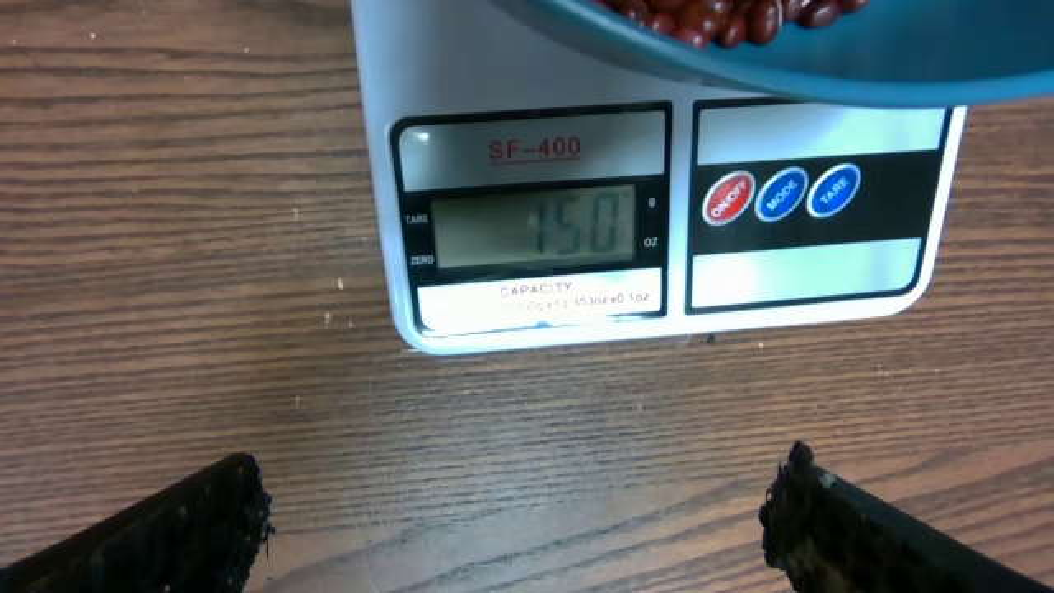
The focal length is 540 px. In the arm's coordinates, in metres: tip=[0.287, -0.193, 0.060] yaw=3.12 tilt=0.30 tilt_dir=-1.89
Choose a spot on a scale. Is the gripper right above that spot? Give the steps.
Scale: pixel (616, 205)
Going straight down, the gripper lands at: (505, 369)
Gap right in the picture ≈ 0.028 m
Gap up in the picture ≈ 0.050 m
Picture right, in the arm's axes = (cos(yaw), sin(yaw)) = (cos(3.12), sin(3.12)) = (-1.000, 0.022)
Picture up, in the arm's axes = (-sin(yaw), cos(yaw)) = (-0.022, -1.000)
Move = gap right · picture right + gap up · picture up = 0.028 · (-1.000, 0.022) + 0.050 · (-0.022, -1.000) = (-0.029, -0.049) m
Target = tip + move = (0.287, -0.193) + (-0.029, -0.049) = (0.258, -0.242) m
Distance to move = √((-0.029)² + (-0.049)²) = 0.057 m
Lined up (within 0.02 m)? 0.057 ≥ 0.02, so no
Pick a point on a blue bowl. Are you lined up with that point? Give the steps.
Blue bowl: pixel (967, 73)
Going straight down, the gripper lands at: (505, 369)
Gap right in the picture ≈ 0.047 m
Gap up in the picture ≈ 0.064 m
Picture right, in the arm's axes = (cos(yaw), sin(yaw)) = (cos(3.12), sin(3.12)) = (-1.000, 0.022)
Picture up, in the arm's axes = (-sin(yaw), cos(yaw)) = (-0.022, -1.000)
Move = gap right · picture right + gap up · picture up = 0.047 · (-1.000, 0.022) + 0.064 · (-0.022, -1.000) = (-0.048, -0.063) m
Target = tip + move = (0.287, -0.193) + (-0.048, -0.063) = (0.239, -0.256) m
Distance to move = √((-0.048)² + (-0.063)²) = 0.079 m
Lined up (within 0.02 m)? 0.079 ≥ 0.02, so no
